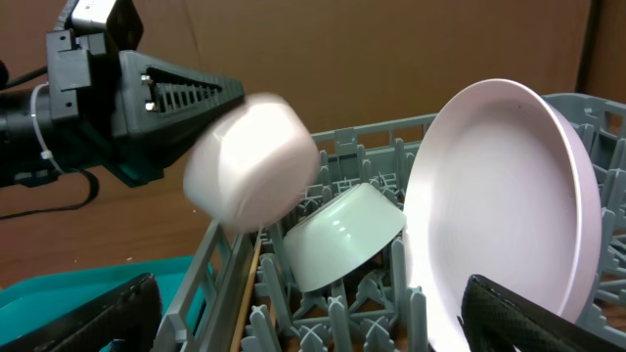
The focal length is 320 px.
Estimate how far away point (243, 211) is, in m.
0.205
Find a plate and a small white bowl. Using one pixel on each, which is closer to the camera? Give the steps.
Plate: pixel (503, 199), depth ≈ 21.0 cm
Small white bowl: pixel (346, 231), depth ≈ 23.9 cm
Depths: 21.0 < 23.9
Answer: plate
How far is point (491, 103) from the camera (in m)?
0.210
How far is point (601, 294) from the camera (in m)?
0.263
